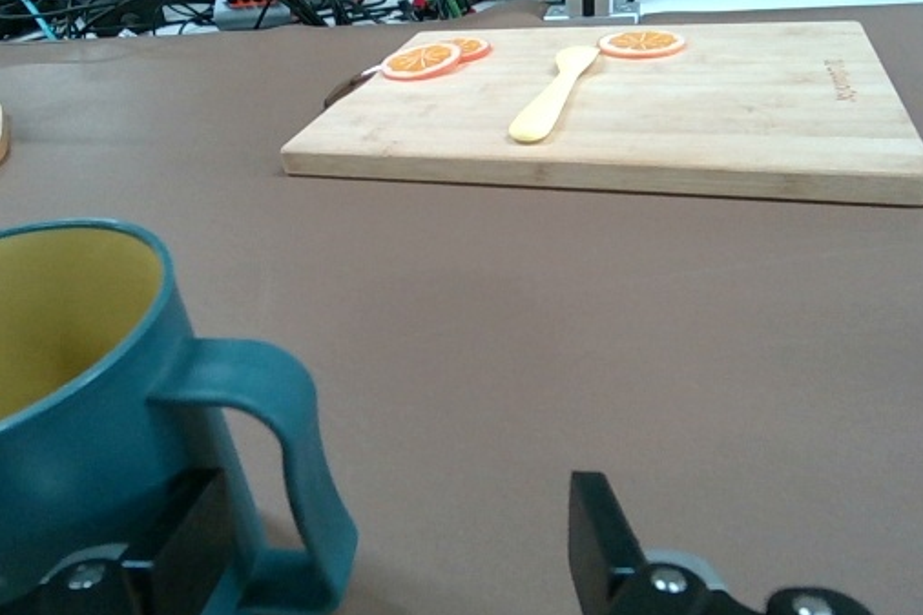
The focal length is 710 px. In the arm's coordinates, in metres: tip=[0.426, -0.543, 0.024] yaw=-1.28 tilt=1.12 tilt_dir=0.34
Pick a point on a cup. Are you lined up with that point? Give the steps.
Cup: pixel (20, 442)
Where the gripper would land if it went straight down: (417, 607)
Offset right in the picture ≈ -0.053 m
Offset up in the picture ≈ -0.024 m (as if seen from straight overhead; perspective puts the point's pixel above the landing spot)
Picture right, in the arm's axes = (cos(yaw), sin(yaw)) = (cos(-1.28), sin(-1.28)) = (0.287, -0.958)
Picture up, in the arm's axes = (-sin(yaw), cos(yaw)) = (0.958, 0.287)
Move = offset right * picture right + offset up * picture up = -0.053 * (0.287, -0.958) + (-0.024) * (0.958, 0.287) = (-0.038, 0.044) m
Target = tip + move = (0.426, -0.543) + (-0.038, 0.044) = (0.388, -0.499) m
Length of the move = sqrt((-0.038)^2 + 0.044^2) = 0.058 m
Lined up (within 0.02 m)? 0.058 >= 0.02, so no
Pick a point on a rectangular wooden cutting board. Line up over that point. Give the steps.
Rectangular wooden cutting board: pixel (787, 110)
Where the gripper would land if it went straight down: (417, 607)
Offset right in the picture ≈ 0.197 m
Offset up in the picture ≈ 0.253 m
Picture right, in the arm's axes = (cos(yaw), sin(yaw)) = (cos(-1.28), sin(-1.28)) = (0.287, -0.958)
Picture up, in the arm's axes = (-sin(yaw), cos(yaw)) = (0.958, 0.287)
Move = offset right * picture right + offset up * picture up = 0.197 * (0.287, -0.958) + 0.253 * (0.958, 0.287) = (0.299, -0.116) m
Target = tip + move = (0.426, -0.543) + (0.299, -0.116) = (0.725, -0.659) m
Length of the move = sqrt(0.299^2 + (-0.116)^2) = 0.321 m
Lined up before moving (within 0.02 m)? 0.321 >= 0.02, so no
